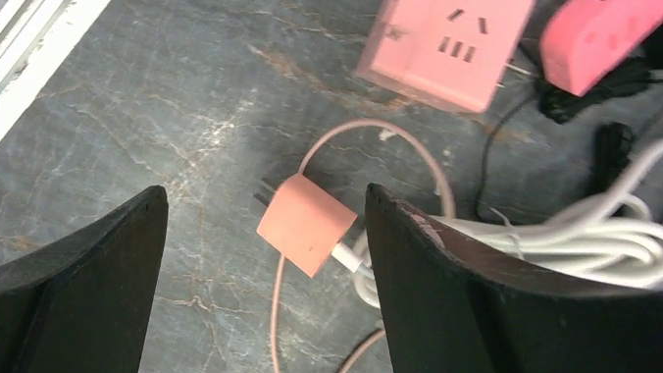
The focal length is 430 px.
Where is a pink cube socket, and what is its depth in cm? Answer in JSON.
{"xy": [447, 34], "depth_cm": 19.7}
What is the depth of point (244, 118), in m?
0.27
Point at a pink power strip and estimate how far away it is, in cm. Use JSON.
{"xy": [608, 18], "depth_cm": 19.6}
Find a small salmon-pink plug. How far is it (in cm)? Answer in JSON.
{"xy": [305, 224], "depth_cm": 23.2}
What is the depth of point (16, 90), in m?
0.29
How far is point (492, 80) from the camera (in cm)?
19.7
